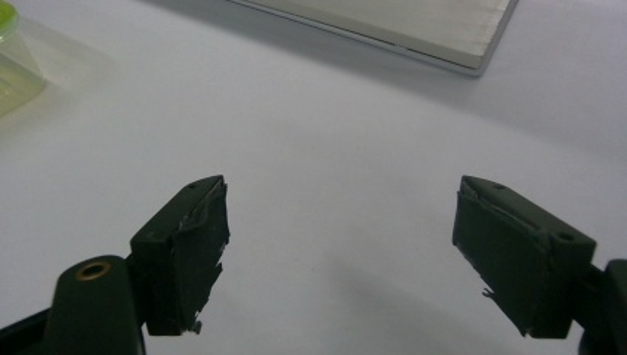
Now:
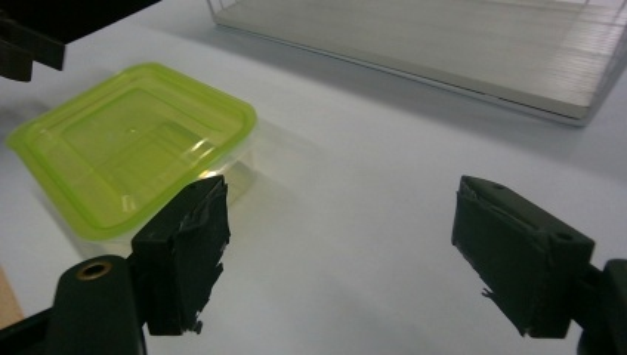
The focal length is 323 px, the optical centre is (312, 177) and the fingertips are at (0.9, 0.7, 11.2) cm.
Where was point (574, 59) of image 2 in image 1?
[473, 13]
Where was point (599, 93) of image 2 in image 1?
[491, 43]
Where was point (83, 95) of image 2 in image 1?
out of view
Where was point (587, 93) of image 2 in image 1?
[484, 44]
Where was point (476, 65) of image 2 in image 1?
[388, 16]
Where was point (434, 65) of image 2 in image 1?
[347, 15]
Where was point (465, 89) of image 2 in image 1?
[377, 40]
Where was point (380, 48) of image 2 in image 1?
out of view
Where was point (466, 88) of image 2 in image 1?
[379, 39]
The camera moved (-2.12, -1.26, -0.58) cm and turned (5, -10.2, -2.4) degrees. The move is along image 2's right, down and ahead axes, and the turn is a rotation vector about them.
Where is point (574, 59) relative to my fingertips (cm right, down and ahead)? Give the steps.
In image 1: (473, 13)
Lens distortion: small
Corrected for the turn = (473, 13) rotated by (-5, 10.2, 2.4) degrees = (551, 39)
Parallax in x = 551 − 574 = -23 px
Pixels from centre = 551 − 312 = 239 px
Depth = (focal length × move right − pixels from centre × move ahead) ÷ parallax = (323 × (-2.12) − 239 × (-0.58)) ÷ (-23) = (-684.76 − (-138.62)) ÷ (-23) = -546.14 ÷ (-23) = 23.7 cm
Right of the camera ≈ 19.4 cm
Down from the camera ≈ -8.7 cm
Offset = (right, down, depth) − fingertips = (19.4, -8.7, 23.7) − (0.9, 0.7, 11.2) = (18.5, -9.4, 12.5) cm
Between the fingers? no
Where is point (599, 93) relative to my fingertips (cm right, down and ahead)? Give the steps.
In image 1: (491, 43)
Lens distortion: small, but the shift is too small to rely on once the turn is undone
Estimated depth ≈ 21.2 cm
Right of the camera ≈ 19.0 cm
Down from the camera ≈ -5.5 cm
Offset = (right, down, depth) − fingertips = (19.0, -5.5, 21.2) − (0.9, 0.7, 11.2) = (18.1, -6.2, 10.0) cm
Between the fingers? no
